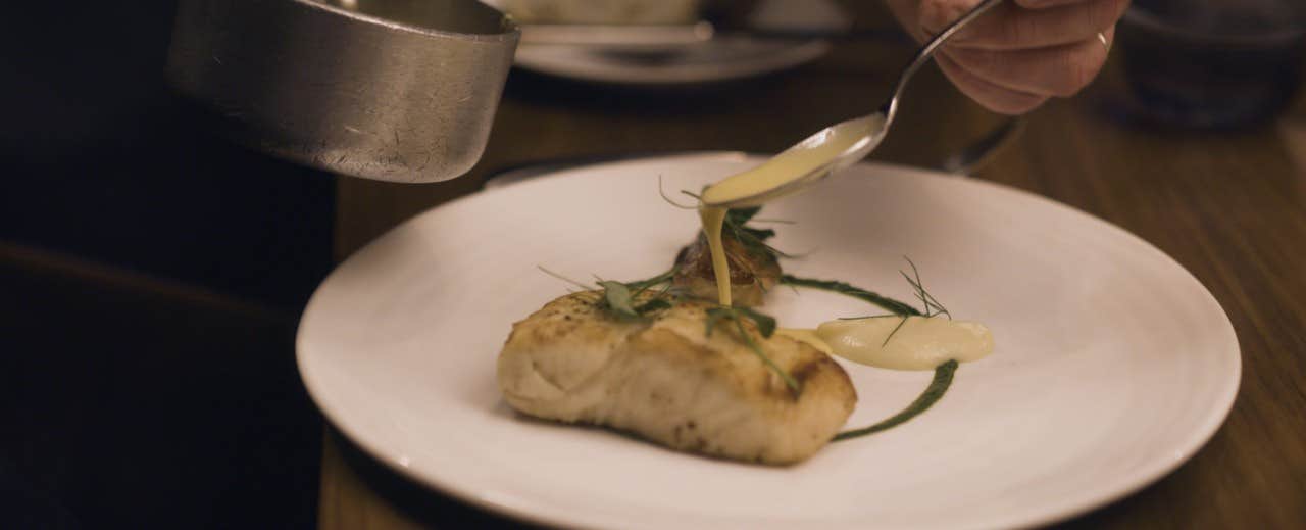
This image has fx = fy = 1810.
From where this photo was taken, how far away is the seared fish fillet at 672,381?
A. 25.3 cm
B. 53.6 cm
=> B
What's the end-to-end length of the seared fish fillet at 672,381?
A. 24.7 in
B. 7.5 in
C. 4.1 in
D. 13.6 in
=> C
